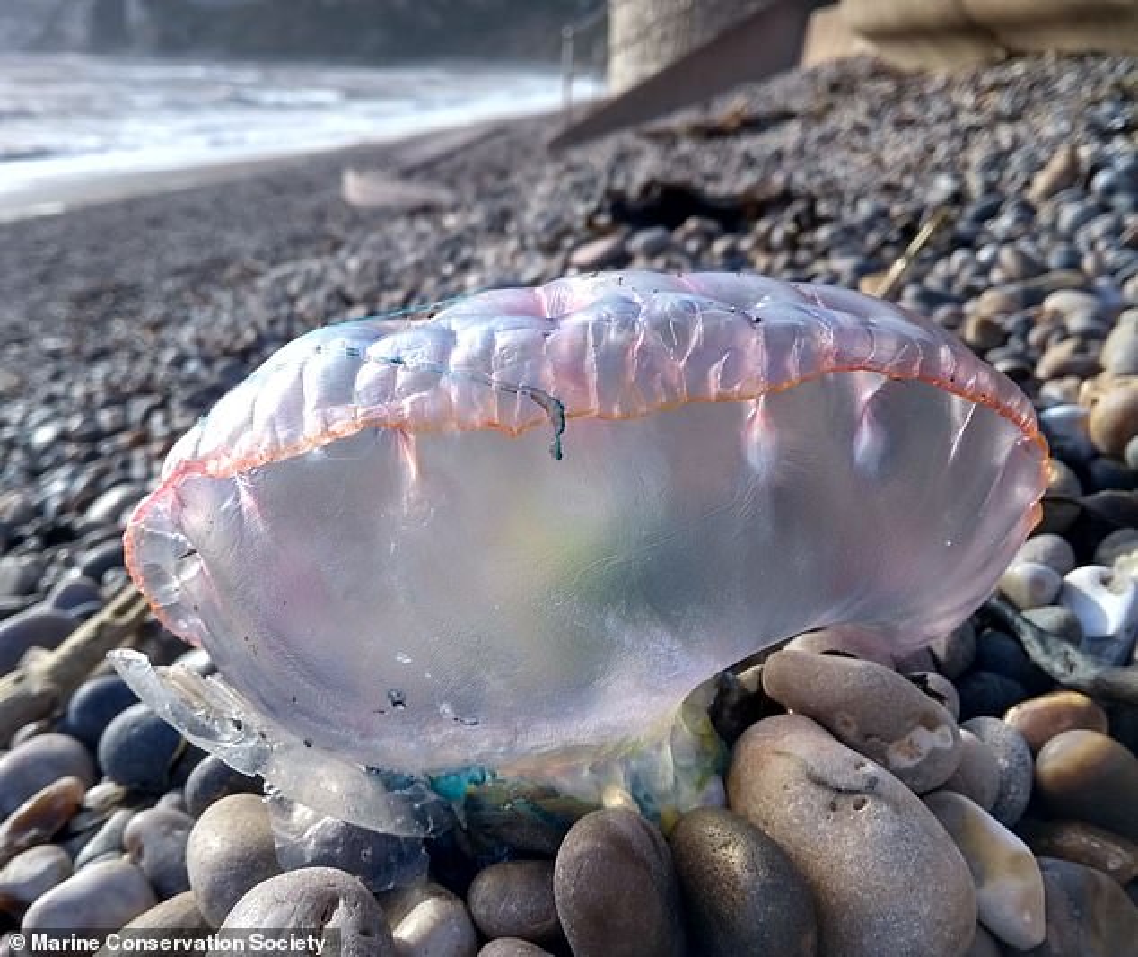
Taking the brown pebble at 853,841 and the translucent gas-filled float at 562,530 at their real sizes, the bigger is the translucent gas-filled float.
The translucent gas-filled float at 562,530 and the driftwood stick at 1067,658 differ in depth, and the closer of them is the translucent gas-filled float.
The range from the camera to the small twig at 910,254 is 62 centimetres.
